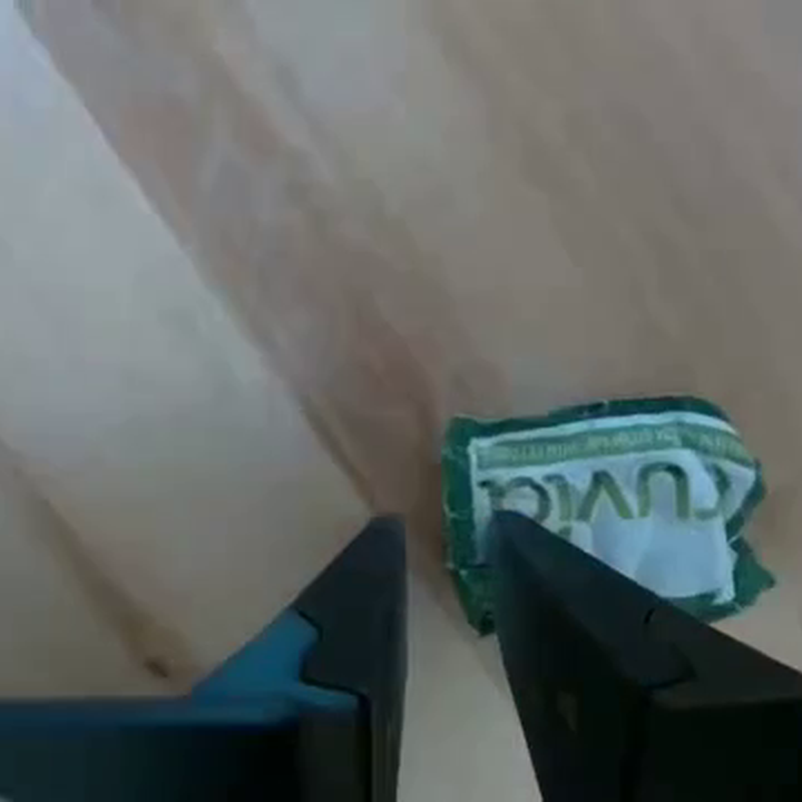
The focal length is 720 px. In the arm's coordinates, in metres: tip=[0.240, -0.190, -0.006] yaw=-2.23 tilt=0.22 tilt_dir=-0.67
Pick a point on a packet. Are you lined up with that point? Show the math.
Packet: pixel (604, 511)
Where the gripper would land: (443, 535)
Error right in the image ≈ 0.023 m
Error up in the image ≈ 0.005 m
Image right, in the arm's axes = (cos(yaw), sin(yaw)) = (cos(-2.23), sin(-2.23)) = (-0.612, -0.790)
Image up, in the arm's axes = (-sin(yaw), cos(yaw)) = (0.790, -0.612)
Move = error right * image right + error up * image up = 0.023 * (-0.612, -0.790) + 0.005 * (0.790, -0.612) = (-0.010, -0.021) m
New position = tip + move = (0.240, -0.190) + (-0.010, -0.021) = (0.230, -0.211) m
Distance to move = sqrt((-0.010)^2 + (-0.021)^2) = 0.023 m
Lined up (within 0.02 m)? 0.023 >= 0.02, so no
